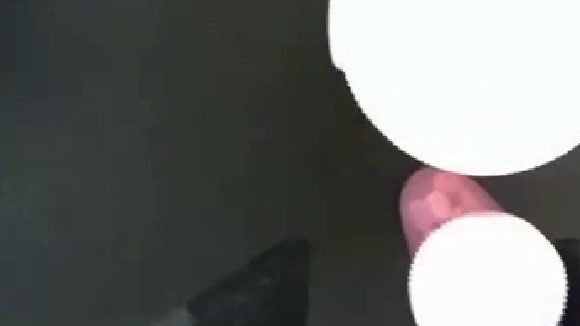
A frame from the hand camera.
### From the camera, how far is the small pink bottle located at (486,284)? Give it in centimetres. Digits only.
8.2

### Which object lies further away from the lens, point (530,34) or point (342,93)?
point (342,93)

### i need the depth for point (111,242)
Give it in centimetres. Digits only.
16.3

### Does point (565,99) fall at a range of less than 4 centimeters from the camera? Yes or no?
no

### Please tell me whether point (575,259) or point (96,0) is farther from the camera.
point (96,0)

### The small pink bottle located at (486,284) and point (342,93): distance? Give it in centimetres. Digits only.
7.7

